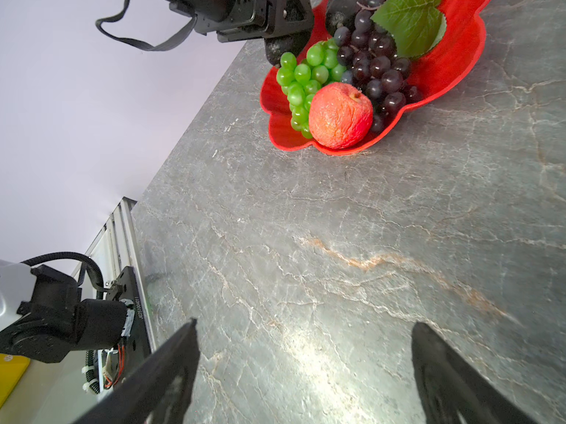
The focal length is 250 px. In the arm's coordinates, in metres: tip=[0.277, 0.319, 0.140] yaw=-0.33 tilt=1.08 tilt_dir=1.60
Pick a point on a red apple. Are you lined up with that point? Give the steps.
Red apple: pixel (341, 114)
Going straight down, the gripper lands at: (393, 337)
Gap right in the picture ≈ 0.007 m (as if seen from straight overhead; perspective puts the point's pixel left of the landing spot)
Gap up in the picture ≈ 0.150 m
Picture right, in the arm's axes = (cos(yaw), sin(yaw)) = (cos(-0.33), sin(-0.33)) = (0.946, -0.324)
Picture up, in the arm's axes = (-sin(yaw), cos(yaw)) = (0.324, 0.946)
Move = gap right · picture right + gap up · picture up = 0.007 · (0.946, -0.324) + 0.150 · (0.324, 0.946) = (0.055, 0.140) m
Goal = tip + move = (0.277, 0.319) + (0.055, 0.140) = (0.332, 0.459) m
Distance to move = √(0.055² + 0.140²) = 0.150 m
Lined up (within 0.02 m)? 0.150 ≥ 0.02, so no
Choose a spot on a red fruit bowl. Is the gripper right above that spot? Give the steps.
Red fruit bowl: pixel (455, 52)
Going straight down, the gripper lands at: (393, 337)
Gap right in the picture ≈ 0.100 m
Gap up in the picture ≈ 0.204 m
Picture right, in the arm's axes = (cos(yaw), sin(yaw)) = (cos(-0.33), sin(-0.33)) = (0.946, -0.324)
Picture up, in the arm's axes = (-sin(yaw), cos(yaw)) = (0.324, 0.946)
Move = gap right · picture right + gap up · picture up = 0.100 · (0.946, -0.324) + 0.204 · (0.324, 0.946) = (0.161, 0.161) m
Goal = tip + move = (0.277, 0.319) + (0.161, 0.161) = (0.438, 0.480) m
Distance to move = √(0.161² + 0.161²) = 0.228 m
Lined up (within 0.02 m)? 0.228 ≥ 0.02, so no
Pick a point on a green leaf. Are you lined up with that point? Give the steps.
Green leaf: pixel (409, 17)
Going straight down, the gripper lands at: (393, 337)
Gap right in the picture ≈ 0.076 m
Gap up in the picture ≈ 0.250 m
Picture right, in the arm's axes = (cos(yaw), sin(yaw)) = (cos(-0.33), sin(-0.33)) = (0.946, -0.324)
Picture up, in the arm's axes = (-sin(yaw), cos(yaw)) = (0.324, 0.946)
Move = gap right · picture right + gap up · picture up = 0.076 · (0.946, -0.324) + 0.250 · (0.324, 0.946) = (0.153, 0.212) m
Goal = tip + move = (0.277, 0.319) + (0.153, 0.212) = (0.430, 0.531) m
Distance to move = √(0.153² + 0.212²) = 0.261 m
Lined up (within 0.02 m)? 0.261 ≥ 0.02, so no
